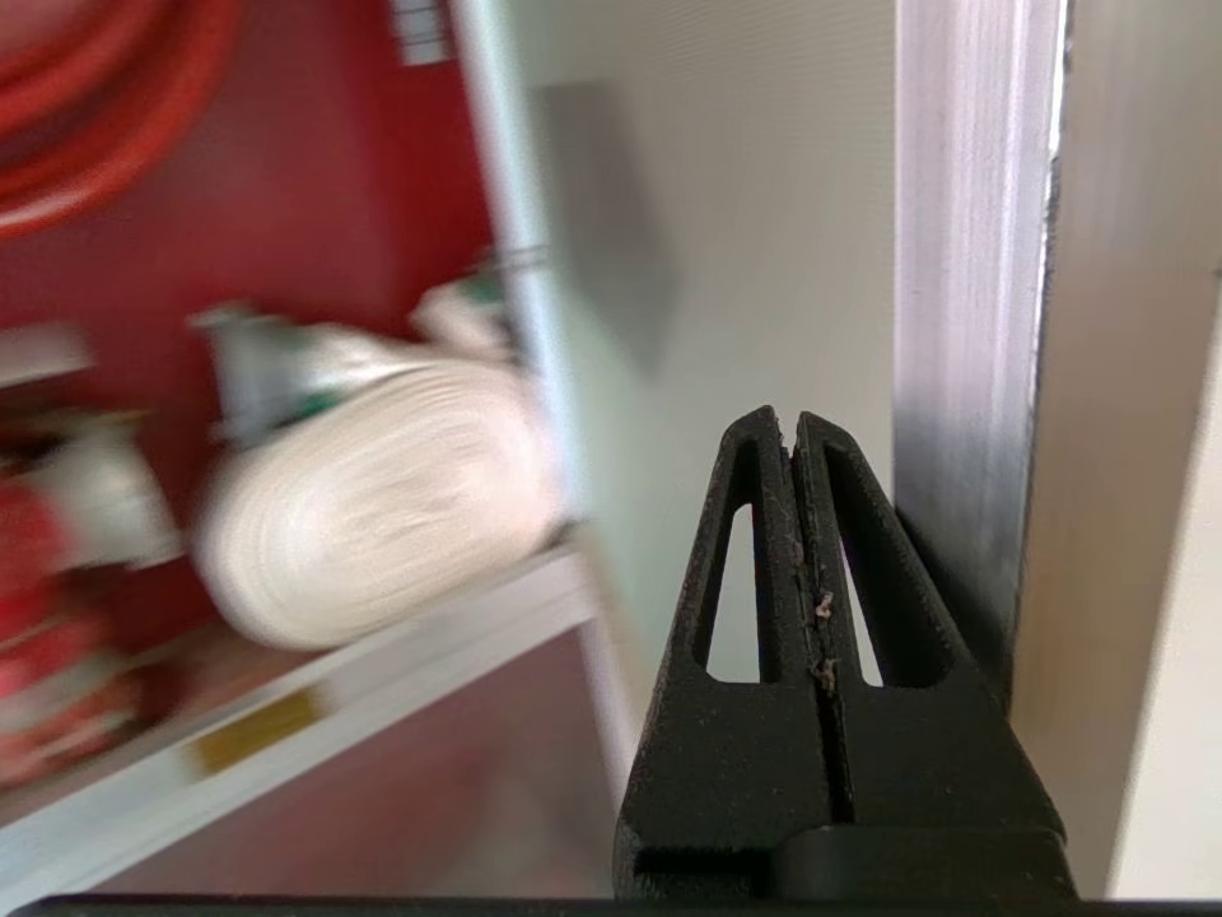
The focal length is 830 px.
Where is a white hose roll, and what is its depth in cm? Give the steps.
Pixel: (393, 498)
Edges: (211, 591), (541, 424)
Size in the image = √((541 − 211)² + (591 − 424)²) = 370 px
Physical size ≈ 27.4 cm
Depth = focal length × physical size / size in the image = 830 × 27.4 / 370 = 61.5 cm
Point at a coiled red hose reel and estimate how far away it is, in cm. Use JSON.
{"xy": [55, 87], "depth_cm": 44.9}
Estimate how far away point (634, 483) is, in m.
0.625
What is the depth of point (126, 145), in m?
0.499
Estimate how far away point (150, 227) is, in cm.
61.5
